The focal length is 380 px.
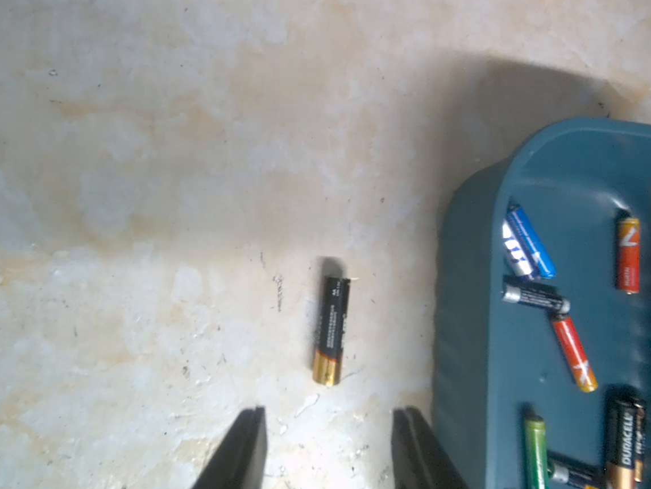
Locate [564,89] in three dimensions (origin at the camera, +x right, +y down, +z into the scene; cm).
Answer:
(15.1, -9.2, 22.8)

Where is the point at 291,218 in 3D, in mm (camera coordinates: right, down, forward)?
(-17, -13, 197)

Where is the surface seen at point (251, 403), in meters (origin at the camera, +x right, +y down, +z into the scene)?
(-0.036, 0.072, 0.195)

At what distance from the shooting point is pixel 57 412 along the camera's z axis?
180 mm

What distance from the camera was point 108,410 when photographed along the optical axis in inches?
7.23

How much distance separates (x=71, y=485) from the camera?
0.596 ft

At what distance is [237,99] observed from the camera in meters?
0.19

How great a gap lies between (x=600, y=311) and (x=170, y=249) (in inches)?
9.80

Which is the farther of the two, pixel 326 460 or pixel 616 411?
pixel 616 411

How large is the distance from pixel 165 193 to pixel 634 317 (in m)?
0.28

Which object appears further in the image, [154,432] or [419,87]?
[419,87]

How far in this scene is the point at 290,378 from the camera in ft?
0.65

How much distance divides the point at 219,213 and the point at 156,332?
5.9 cm

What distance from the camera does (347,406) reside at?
0.20 m

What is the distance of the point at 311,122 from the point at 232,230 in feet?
0.22

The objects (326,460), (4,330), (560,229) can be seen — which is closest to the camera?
(4,330)

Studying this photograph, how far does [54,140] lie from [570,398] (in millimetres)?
303

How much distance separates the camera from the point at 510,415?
0.720 feet

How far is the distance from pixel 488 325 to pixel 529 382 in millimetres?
99

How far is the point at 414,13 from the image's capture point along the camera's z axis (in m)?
0.21

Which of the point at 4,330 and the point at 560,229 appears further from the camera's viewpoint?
the point at 560,229

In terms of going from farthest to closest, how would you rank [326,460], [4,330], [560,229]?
1. [560,229]
2. [326,460]
3. [4,330]

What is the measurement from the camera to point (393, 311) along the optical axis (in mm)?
208
